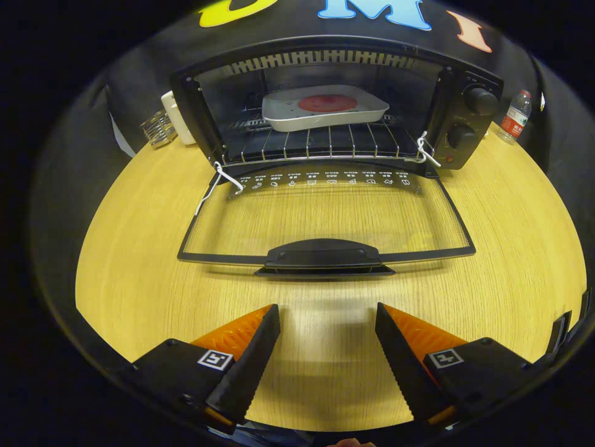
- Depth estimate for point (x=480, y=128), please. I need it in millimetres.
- around 120 millimetres
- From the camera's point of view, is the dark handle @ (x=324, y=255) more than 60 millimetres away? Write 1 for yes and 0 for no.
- 1
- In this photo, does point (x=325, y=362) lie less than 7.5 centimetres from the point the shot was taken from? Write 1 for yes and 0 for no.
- 0
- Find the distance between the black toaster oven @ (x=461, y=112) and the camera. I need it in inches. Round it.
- around 5 inches
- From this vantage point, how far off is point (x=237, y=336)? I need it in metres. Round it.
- around 0.10 metres
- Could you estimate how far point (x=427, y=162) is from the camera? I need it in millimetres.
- around 183 millimetres
